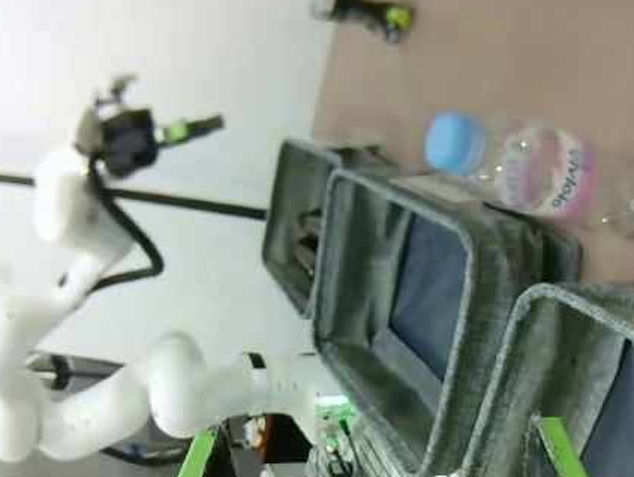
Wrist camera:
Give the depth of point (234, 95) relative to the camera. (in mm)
1430 mm.

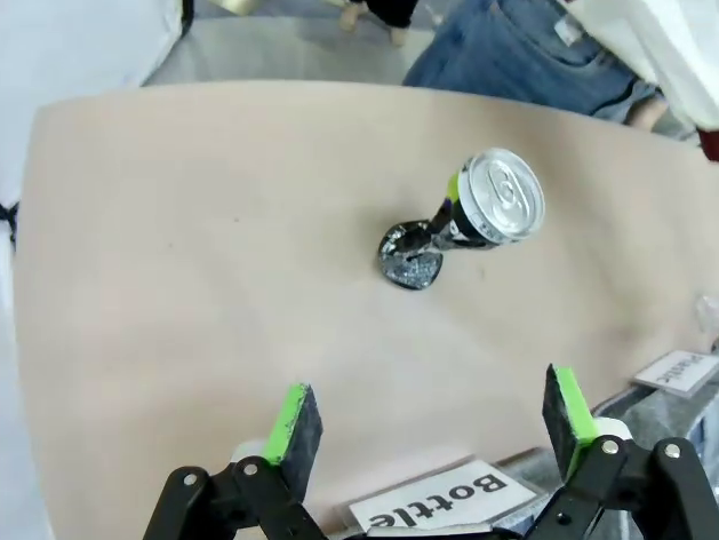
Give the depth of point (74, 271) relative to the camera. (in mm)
256 mm.

